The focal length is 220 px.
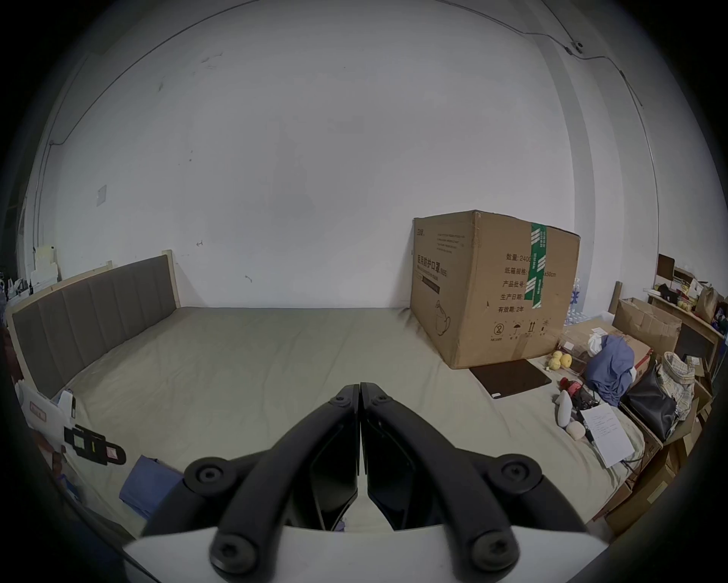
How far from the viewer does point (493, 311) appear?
23.06 inches

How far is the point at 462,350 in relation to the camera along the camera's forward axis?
0.623m

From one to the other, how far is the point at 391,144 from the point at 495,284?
35.14 inches

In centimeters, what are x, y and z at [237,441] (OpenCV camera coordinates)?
(-27.6, 32.4, 34.2)

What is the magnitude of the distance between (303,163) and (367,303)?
834 millimetres

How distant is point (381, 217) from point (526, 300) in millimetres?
787

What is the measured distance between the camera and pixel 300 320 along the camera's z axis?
0.994m

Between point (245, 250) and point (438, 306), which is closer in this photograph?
point (438, 306)

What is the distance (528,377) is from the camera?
542 mm

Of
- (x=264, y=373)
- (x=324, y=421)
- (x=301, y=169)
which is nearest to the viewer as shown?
(x=324, y=421)

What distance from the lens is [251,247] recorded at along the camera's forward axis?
3.497 feet

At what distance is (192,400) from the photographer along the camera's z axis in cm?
42.0

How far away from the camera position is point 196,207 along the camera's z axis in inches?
37.88

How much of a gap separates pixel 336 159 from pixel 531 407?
129.1cm

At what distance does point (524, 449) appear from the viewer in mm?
306

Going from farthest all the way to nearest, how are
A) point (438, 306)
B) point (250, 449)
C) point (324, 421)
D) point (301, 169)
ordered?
1. point (301, 169)
2. point (438, 306)
3. point (250, 449)
4. point (324, 421)

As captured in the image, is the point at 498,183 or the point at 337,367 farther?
the point at 498,183

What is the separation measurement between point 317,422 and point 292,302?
1.161m

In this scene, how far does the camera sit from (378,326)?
3.134ft

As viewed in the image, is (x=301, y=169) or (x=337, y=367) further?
(x=301, y=169)

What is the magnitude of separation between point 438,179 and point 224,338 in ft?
4.280

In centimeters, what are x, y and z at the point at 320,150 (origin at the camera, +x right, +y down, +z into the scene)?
(-22.7, -73.5, 95.1)

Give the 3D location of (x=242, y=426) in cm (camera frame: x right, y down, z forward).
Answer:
(-28.1, 31.1, 38.4)
